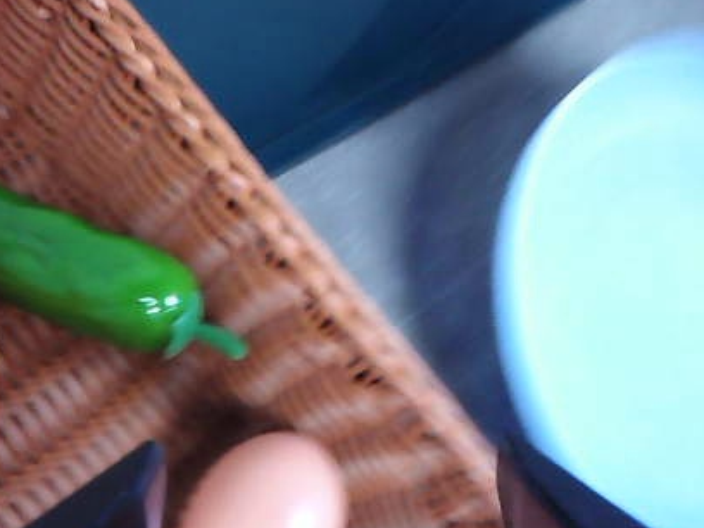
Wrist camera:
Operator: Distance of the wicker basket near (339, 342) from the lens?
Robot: 0.227 m
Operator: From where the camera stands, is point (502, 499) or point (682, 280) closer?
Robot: Point (502, 499)
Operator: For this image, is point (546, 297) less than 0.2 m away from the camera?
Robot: Nope
